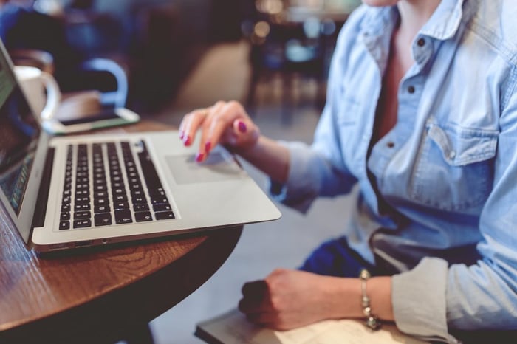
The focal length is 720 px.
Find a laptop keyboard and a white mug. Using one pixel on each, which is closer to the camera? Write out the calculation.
Laptop keyboard: pixel (111, 187), depth ≈ 69.6 cm
White mug: pixel (39, 90), depth ≈ 94.0 cm
Comparison: 69.6 < 94.0
Answer: laptop keyboard
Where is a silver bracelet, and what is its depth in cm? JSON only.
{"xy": [366, 303], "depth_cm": 73.3}
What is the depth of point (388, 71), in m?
0.855
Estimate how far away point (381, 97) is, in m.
0.853
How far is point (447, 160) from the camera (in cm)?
74.7
